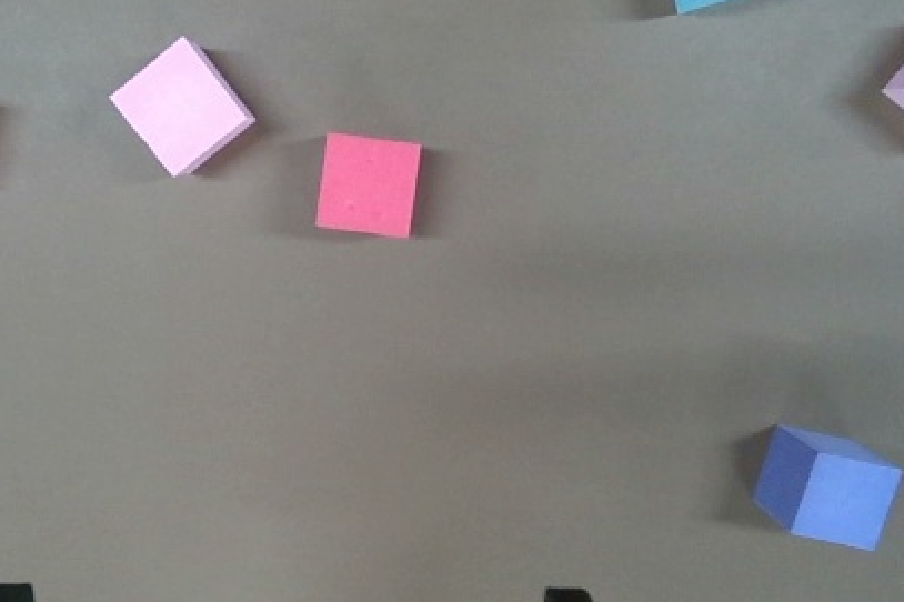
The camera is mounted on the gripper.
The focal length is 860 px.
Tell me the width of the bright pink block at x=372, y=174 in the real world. Probably around 5.7 cm.
